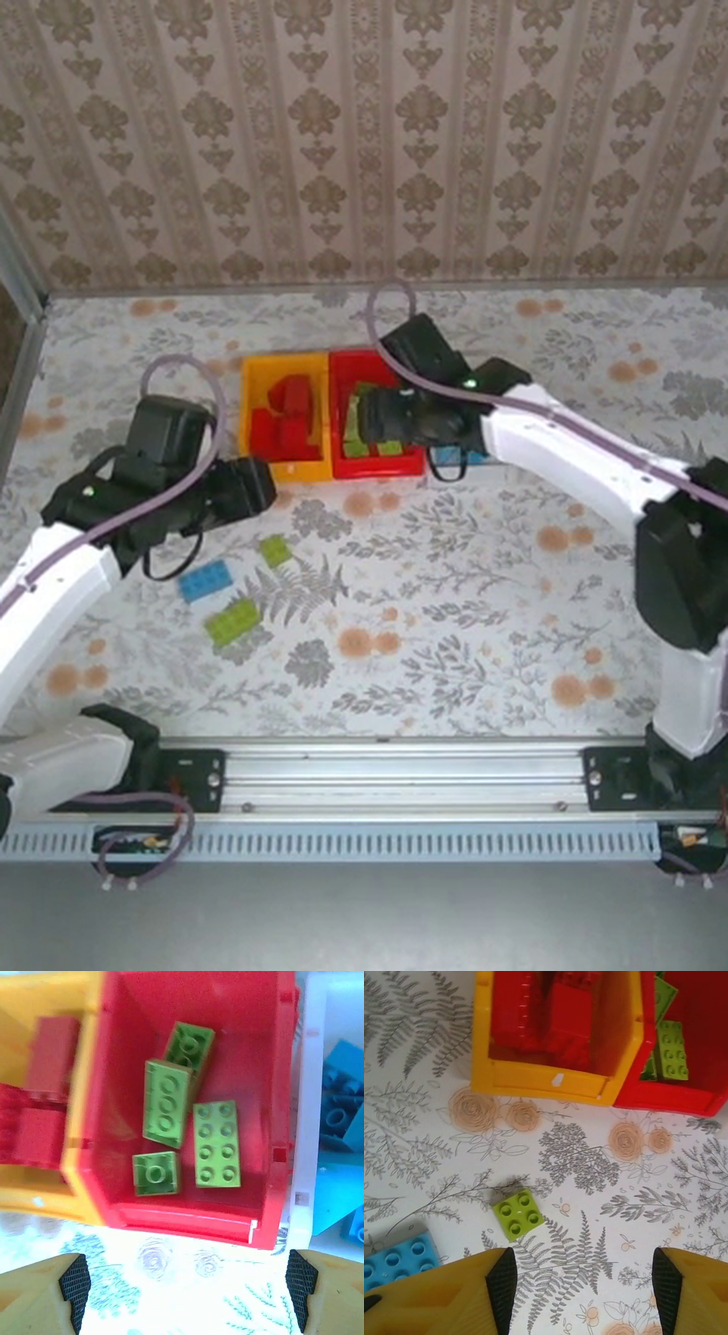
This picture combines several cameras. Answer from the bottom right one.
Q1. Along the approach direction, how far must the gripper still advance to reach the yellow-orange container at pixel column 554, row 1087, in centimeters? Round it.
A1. 17

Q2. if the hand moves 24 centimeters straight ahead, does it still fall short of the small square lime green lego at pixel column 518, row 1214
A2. no

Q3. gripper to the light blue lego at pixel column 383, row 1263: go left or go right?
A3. left

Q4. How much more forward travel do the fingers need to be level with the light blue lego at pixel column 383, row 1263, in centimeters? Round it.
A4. 7

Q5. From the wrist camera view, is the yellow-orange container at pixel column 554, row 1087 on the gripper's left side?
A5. yes

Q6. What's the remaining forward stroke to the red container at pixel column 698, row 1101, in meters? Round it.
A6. 0.22

